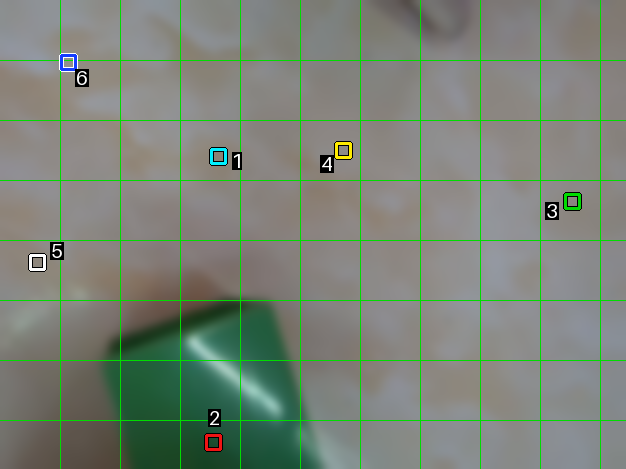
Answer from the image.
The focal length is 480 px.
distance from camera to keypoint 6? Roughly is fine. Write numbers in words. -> Eleven centimetres
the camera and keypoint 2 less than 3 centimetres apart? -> No
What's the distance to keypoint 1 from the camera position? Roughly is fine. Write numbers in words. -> Twelve centimetres
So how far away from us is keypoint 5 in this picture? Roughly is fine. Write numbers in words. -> Ten centimetres
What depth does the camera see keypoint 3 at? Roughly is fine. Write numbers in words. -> Fifteen centimetres
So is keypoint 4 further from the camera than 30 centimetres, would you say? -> No
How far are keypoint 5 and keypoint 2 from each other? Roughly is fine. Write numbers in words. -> Six centimetres
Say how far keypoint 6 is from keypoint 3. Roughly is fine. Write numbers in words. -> Thirteen centimetres
